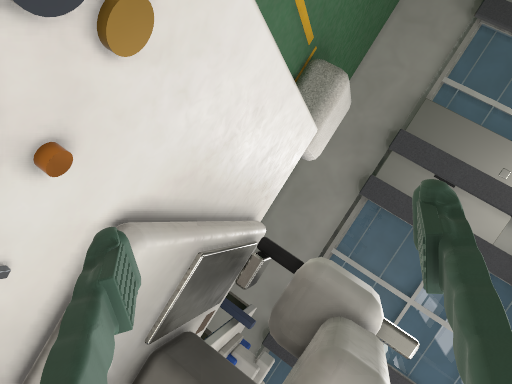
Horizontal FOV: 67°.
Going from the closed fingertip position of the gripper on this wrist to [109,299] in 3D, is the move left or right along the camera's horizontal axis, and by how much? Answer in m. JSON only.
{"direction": "left", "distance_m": 0.060}

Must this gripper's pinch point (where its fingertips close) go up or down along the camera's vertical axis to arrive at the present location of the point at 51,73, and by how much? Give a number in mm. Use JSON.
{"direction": "up", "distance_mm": 123}

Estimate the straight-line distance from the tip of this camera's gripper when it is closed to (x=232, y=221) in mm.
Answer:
832

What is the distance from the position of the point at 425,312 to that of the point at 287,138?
13.412ft

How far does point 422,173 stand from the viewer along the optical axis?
4437mm

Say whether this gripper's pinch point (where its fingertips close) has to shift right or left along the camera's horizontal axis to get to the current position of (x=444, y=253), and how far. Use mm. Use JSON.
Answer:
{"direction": "right", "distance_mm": 56}

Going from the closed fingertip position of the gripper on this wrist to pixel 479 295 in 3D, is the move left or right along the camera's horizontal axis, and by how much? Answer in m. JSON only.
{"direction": "right", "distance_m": 0.052}

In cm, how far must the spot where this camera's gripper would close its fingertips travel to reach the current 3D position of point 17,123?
27.8

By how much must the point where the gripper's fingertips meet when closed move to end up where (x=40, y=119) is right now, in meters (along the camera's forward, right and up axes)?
(0.177, -0.203, 0.086)

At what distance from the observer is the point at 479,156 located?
4292mm

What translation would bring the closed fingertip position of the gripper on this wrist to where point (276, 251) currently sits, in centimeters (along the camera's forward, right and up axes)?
(85.9, 4.9, -14.0)

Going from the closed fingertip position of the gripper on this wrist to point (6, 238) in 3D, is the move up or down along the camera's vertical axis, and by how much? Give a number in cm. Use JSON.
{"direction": "down", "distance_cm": 2.8}

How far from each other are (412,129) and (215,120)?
4335mm

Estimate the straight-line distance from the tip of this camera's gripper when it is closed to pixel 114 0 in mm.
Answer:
282

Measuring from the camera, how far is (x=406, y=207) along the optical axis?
4411 millimetres

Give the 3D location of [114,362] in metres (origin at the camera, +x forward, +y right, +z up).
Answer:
(0.699, -0.257, -0.309)

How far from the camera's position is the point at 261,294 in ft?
16.245

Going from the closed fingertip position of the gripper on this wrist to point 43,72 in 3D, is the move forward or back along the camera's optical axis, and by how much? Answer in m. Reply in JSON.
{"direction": "forward", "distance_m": 0.154}

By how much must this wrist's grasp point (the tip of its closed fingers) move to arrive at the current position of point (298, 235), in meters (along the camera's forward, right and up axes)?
(4.701, 0.532, -0.531)

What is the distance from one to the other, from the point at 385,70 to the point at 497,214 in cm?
209.5
